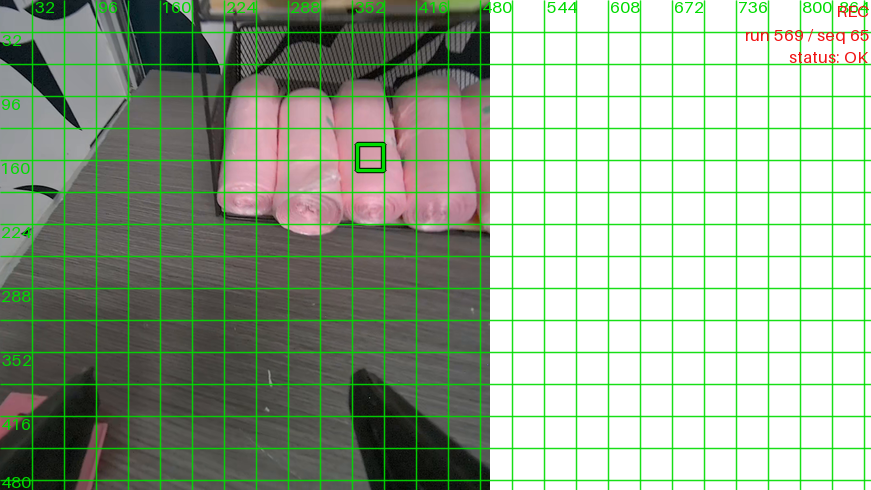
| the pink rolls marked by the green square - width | 48 mm |
